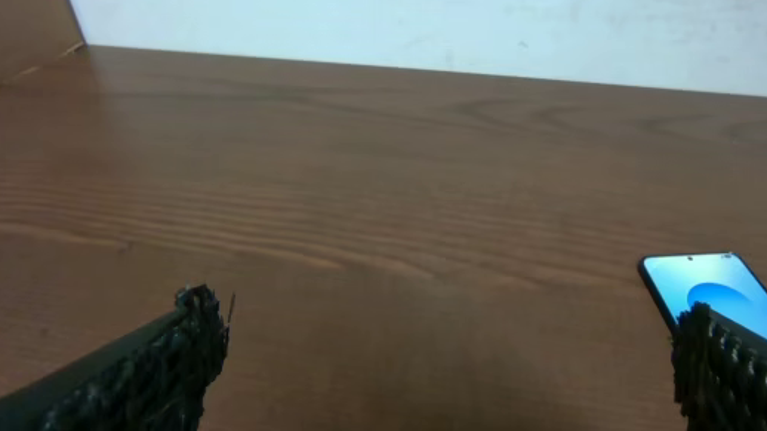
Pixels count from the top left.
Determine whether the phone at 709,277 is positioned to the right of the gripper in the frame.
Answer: yep
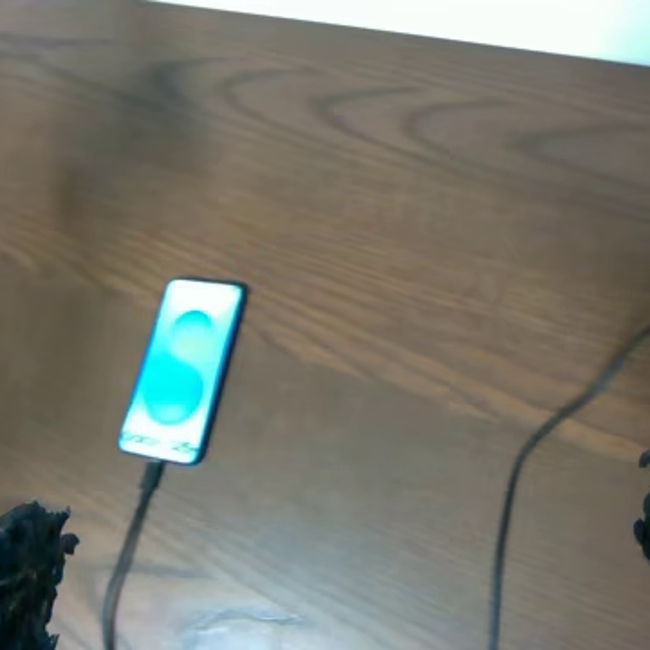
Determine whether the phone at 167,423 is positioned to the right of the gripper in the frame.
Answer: nope
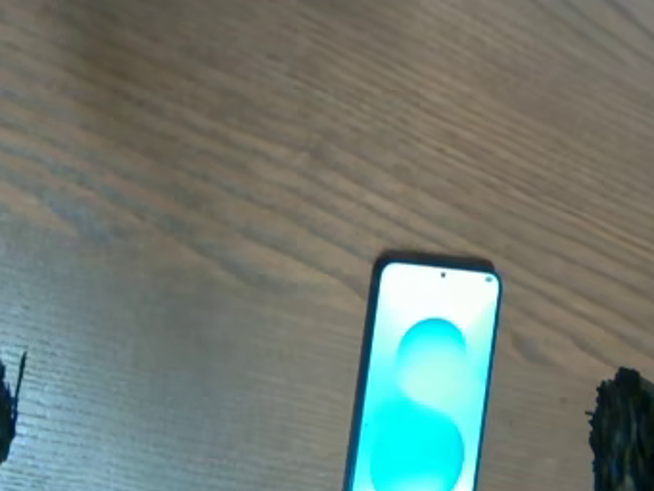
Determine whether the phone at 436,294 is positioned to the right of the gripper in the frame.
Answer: yep
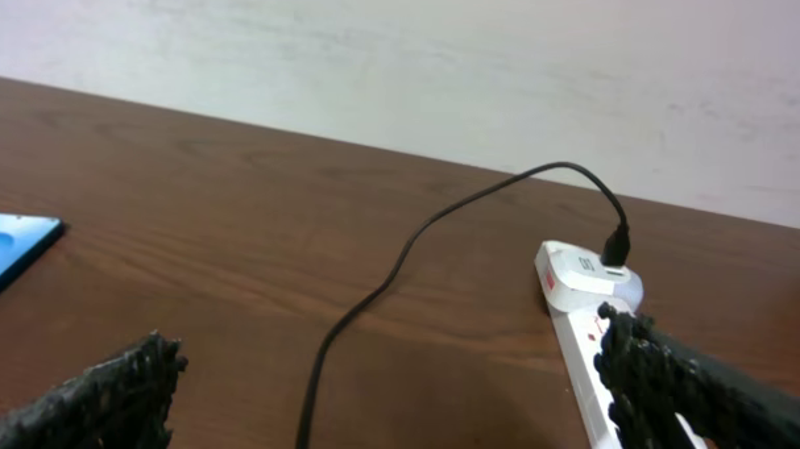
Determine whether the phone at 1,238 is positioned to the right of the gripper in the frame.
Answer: nope
